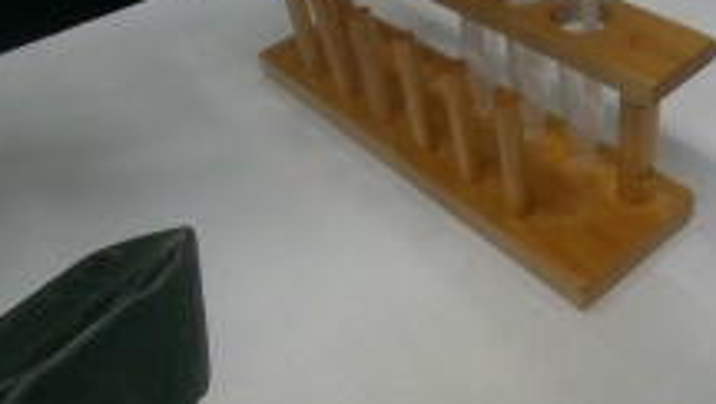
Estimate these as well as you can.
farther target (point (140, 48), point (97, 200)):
point (140, 48)
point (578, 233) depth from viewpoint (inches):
10.6
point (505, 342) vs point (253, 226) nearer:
point (505, 342)
